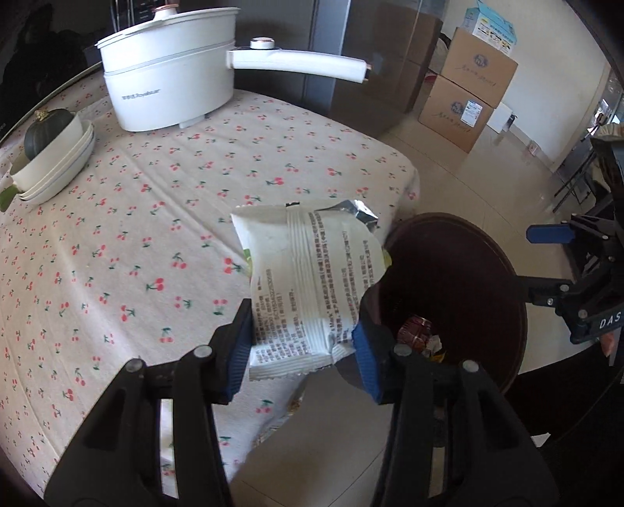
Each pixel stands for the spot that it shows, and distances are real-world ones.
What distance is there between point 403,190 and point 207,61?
0.308 metres

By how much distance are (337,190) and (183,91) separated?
248mm

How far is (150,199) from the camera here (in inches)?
8.42

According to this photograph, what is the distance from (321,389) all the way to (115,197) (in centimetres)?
46.4

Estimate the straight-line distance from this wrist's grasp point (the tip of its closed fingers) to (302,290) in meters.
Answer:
0.024

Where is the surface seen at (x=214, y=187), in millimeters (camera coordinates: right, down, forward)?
(-89, -59, 229)

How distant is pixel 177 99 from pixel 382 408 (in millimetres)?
649

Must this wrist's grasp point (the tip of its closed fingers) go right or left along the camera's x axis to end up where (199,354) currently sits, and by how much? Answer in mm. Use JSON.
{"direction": "left", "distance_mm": 36}

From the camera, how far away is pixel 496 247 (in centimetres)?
26.5

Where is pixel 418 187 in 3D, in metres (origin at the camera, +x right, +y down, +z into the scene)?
(0.167, -0.083, 0.308)

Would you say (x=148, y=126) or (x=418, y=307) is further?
(x=418, y=307)

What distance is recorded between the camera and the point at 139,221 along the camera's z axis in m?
0.197

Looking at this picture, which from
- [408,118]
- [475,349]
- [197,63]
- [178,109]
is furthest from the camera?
[408,118]

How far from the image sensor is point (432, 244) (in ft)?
1.041

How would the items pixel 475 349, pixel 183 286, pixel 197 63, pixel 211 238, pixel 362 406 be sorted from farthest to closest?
1. pixel 362 406
2. pixel 475 349
3. pixel 197 63
4. pixel 211 238
5. pixel 183 286

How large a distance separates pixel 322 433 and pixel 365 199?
0.428 meters

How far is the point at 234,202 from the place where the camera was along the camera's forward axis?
219mm

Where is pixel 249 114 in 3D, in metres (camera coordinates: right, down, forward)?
(-0.080, -0.200, 0.321)

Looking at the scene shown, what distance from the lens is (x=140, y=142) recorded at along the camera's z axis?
27.2 cm

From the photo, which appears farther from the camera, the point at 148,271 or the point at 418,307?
the point at 418,307

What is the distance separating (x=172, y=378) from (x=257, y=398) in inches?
3.28

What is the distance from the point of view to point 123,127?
0.269m

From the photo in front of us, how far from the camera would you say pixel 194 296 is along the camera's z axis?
164 mm

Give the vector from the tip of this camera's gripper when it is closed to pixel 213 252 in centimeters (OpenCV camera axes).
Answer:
(-7.2, -2.9, 5.6)

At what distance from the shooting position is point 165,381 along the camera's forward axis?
6.4 centimetres

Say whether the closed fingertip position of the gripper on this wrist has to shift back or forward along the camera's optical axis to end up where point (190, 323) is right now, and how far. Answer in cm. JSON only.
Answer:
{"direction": "forward", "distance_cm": 2.1}

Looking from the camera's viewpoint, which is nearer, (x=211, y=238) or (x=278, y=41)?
(x=211, y=238)
